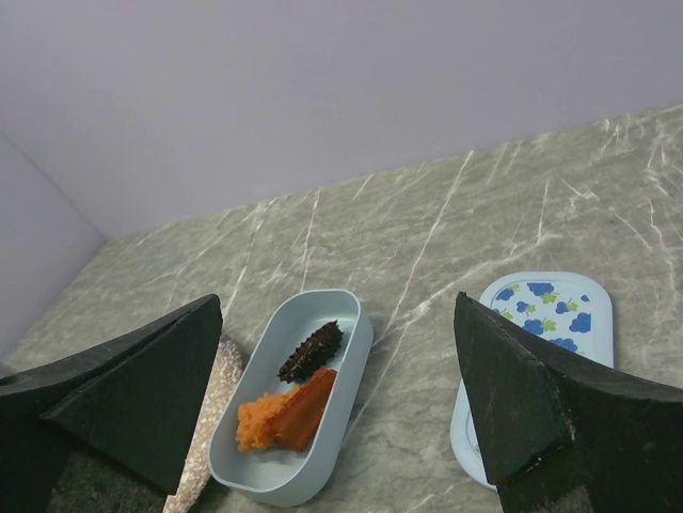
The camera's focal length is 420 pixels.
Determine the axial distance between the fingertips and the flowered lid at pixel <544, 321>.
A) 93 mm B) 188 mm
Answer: A
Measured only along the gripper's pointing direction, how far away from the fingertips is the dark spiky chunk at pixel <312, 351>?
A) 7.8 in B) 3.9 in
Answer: B
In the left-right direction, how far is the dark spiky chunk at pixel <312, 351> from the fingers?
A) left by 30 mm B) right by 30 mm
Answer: A
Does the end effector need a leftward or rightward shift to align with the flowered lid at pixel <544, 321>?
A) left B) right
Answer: B
